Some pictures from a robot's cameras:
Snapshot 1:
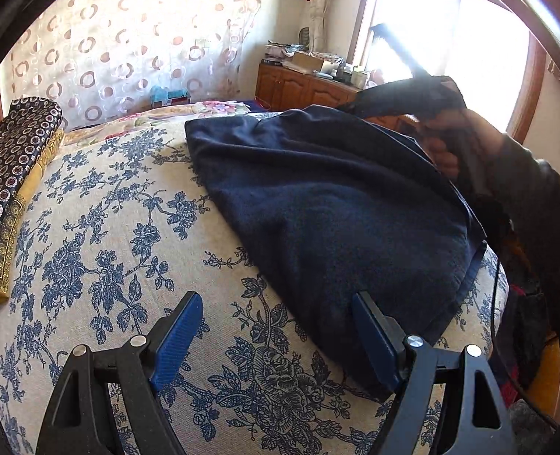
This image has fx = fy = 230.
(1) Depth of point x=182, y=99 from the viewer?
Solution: 1439 mm
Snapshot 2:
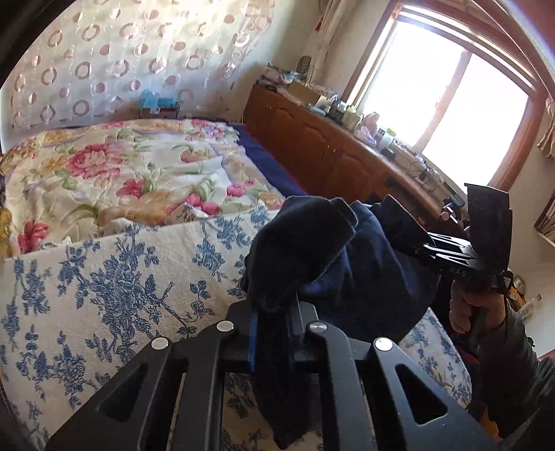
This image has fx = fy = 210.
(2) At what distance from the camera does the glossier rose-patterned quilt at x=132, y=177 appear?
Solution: 558 mm
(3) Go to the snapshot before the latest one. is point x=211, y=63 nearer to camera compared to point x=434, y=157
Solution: No
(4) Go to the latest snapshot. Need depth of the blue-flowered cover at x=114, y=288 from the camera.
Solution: 137 mm
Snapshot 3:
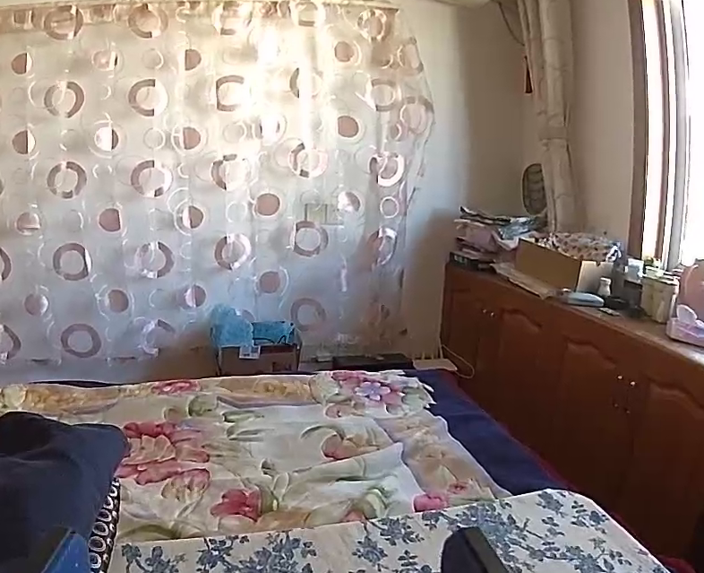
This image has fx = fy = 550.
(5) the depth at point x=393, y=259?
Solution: 2271 mm
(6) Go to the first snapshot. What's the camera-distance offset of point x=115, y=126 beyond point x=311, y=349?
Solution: 714 mm
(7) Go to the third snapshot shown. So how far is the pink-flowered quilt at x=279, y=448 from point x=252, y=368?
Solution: 813 mm
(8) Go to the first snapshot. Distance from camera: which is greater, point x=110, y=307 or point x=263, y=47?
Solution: Point x=263, y=47
